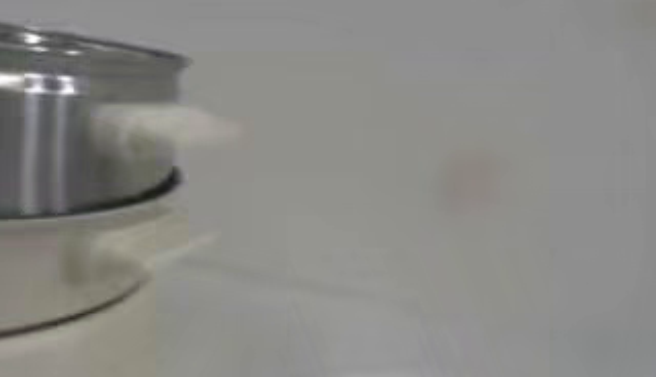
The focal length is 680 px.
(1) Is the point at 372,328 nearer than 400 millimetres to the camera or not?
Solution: no
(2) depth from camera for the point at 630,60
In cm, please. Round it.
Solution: 61 centimetres
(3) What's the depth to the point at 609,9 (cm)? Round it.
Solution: 61 centimetres
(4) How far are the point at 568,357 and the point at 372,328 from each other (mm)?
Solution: 188 millimetres
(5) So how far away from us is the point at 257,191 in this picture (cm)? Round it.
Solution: 65 centimetres
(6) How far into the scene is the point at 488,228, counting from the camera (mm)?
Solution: 637 millimetres
